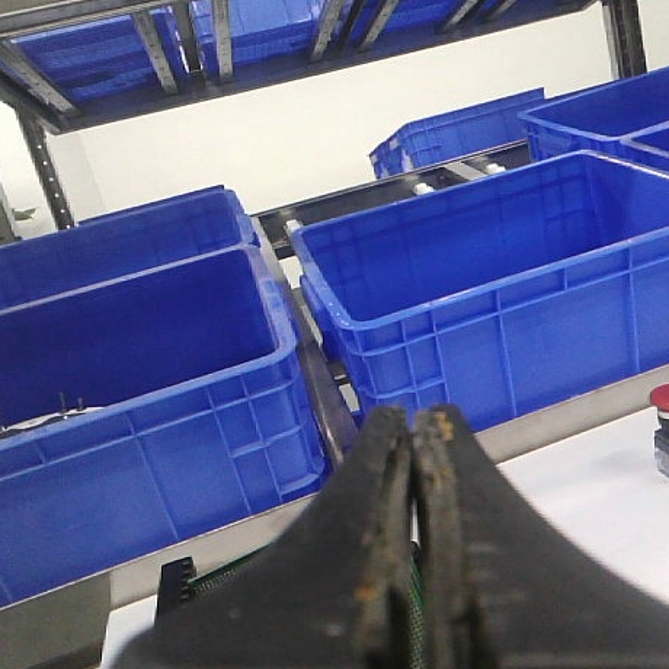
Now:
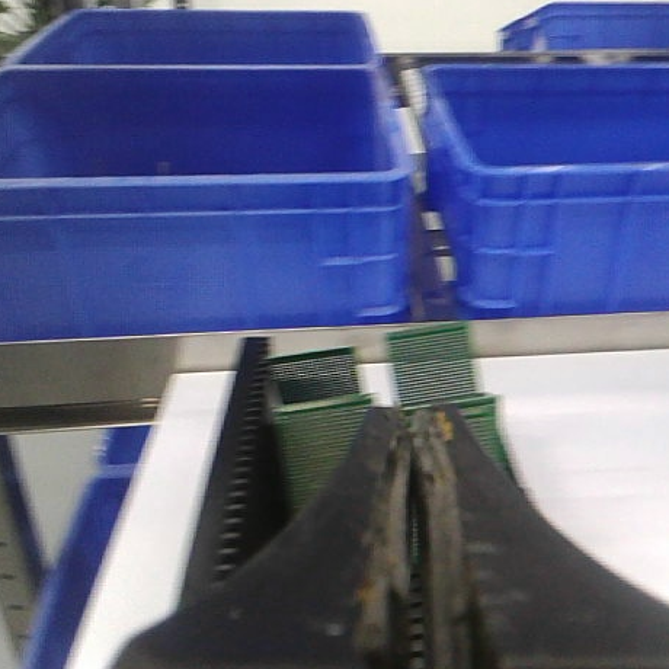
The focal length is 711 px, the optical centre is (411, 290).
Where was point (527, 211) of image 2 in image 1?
[411, 350]
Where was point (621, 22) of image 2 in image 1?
[472, 124]
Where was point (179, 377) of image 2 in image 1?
[119, 611]
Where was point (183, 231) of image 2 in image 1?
[88, 468]
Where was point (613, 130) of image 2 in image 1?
[478, 239]
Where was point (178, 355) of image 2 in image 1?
[107, 592]
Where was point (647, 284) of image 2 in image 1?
[541, 380]
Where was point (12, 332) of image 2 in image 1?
out of view
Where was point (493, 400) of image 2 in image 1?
hidden
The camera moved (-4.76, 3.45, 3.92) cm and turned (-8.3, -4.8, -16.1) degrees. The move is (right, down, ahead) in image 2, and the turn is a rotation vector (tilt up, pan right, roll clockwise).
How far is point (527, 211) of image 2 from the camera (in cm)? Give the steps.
Same point in image 1: (411, 350)
Lens distortion: small
Without the rotation = (411, 350) rotated by (8.3, 4.8, 16.1) degrees = (468, 254)
Shift in x = 468 - 527 = -59 px
Pixels from centre = 468 - 411 = 57 px
Depth = (focal length · move right - pixels from centre · move ahead) / shift = (711 · (-4.76) - 57 · 3.92) / (-59) = (-3384.36 - 223.44) / (-59) = -3607.8 / (-59) = 61.1 cm
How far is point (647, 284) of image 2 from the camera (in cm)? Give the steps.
Same point in image 1: (541, 380)
Lens distortion: small
Without the rotation = (541, 380) rotated by (8.3, 4.8, 16.1) degrees = (585, 319)
Shift in x = 585 - 647 = -62 px
Pixels from centre = 585 - 411 = 174 px
Depth = (focal length · move right - pixels from centre · move ahead) / shift = (711 · (-4.76) - 174 · 3.92) / (-62) = (-3384.36 - 682.08) / (-62) = -4066.44 / (-62) = 65.6 cm
